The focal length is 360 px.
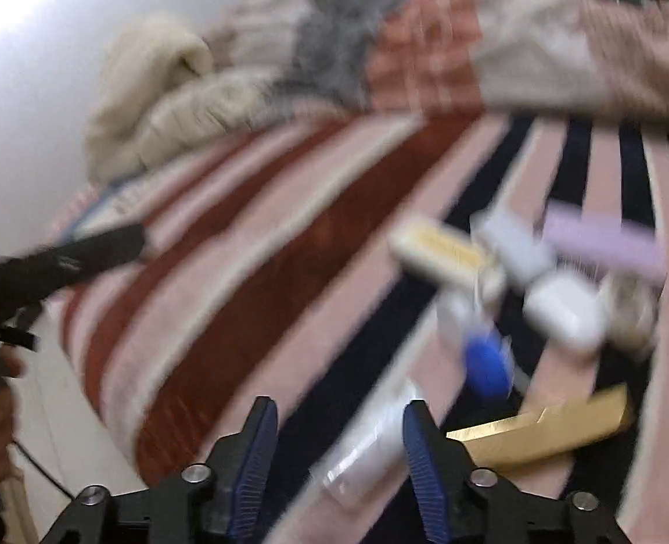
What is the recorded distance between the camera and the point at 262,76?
1.804 feet

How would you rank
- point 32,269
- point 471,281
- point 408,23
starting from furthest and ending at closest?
point 408,23, point 471,281, point 32,269

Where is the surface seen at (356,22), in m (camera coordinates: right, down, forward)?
(0.035, -0.412, 0.484)

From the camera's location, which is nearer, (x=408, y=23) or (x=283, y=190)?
(x=283, y=190)

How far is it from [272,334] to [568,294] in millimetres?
174

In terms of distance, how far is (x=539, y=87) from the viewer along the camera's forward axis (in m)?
0.33

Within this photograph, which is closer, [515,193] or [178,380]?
[178,380]

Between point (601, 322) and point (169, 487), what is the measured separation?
0.19 meters

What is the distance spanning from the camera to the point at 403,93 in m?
0.43

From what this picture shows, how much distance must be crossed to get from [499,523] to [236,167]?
460 mm

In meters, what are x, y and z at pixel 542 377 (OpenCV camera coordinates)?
(0.103, 0.049, 0.150)

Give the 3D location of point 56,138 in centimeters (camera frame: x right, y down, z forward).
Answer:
(-147.4, -78.2, 139.7)

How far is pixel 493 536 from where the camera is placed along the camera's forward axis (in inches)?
1.97

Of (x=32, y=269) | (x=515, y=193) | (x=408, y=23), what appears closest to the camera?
(x=32, y=269)

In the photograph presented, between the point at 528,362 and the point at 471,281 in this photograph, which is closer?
the point at 528,362

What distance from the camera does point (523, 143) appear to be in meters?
0.32

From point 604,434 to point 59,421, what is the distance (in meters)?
1.58

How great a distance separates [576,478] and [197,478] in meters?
0.15

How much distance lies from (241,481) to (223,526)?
0.048 feet

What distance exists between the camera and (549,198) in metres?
0.24

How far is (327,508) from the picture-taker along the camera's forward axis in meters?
0.13

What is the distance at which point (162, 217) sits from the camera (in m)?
0.41

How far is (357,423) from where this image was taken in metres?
0.16
